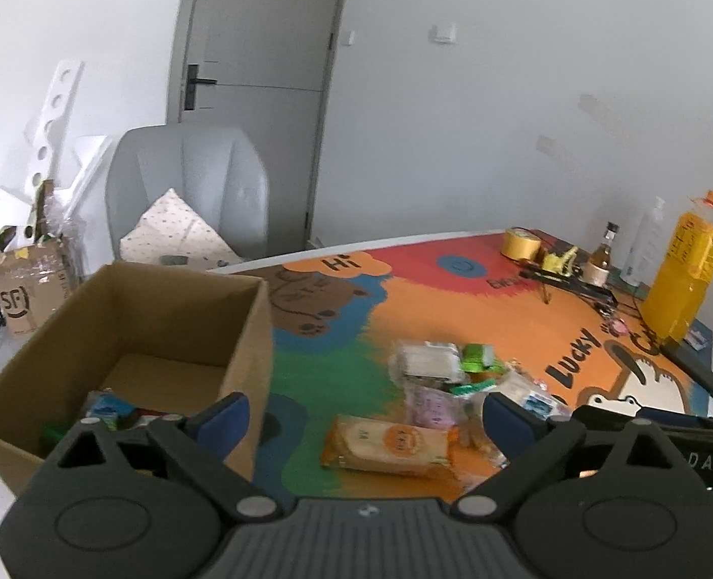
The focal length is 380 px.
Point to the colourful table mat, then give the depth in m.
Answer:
[421,292], 0.551 m

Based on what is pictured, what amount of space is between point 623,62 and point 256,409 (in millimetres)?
1215

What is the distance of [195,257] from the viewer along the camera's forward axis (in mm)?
920

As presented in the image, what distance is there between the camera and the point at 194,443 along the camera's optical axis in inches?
3.09

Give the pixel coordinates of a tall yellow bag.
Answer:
(683, 282)

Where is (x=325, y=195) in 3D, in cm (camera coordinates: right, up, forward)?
(-17.9, 54.5, 212.8)

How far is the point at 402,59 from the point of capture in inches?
56.76

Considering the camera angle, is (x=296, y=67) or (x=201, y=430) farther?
(x=296, y=67)

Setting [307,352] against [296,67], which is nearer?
[307,352]

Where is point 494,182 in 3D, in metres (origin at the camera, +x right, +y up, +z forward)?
(0.479, 0.377, 1.215)

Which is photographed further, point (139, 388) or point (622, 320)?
point (622, 320)

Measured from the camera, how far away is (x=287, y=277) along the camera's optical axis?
536 mm

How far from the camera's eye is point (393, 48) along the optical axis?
1467 mm

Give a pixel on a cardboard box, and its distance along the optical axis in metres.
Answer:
[250,342], 0.240 metres

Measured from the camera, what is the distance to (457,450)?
286 millimetres

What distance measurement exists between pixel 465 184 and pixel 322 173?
104.6cm

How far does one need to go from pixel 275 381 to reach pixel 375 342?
12.9 centimetres

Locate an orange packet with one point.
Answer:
(388, 446)

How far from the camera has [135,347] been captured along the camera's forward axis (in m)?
0.323

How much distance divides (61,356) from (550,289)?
0.726 m

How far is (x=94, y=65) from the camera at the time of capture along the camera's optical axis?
3.838ft

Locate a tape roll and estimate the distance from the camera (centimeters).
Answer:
(520, 241), 72.5 centimeters
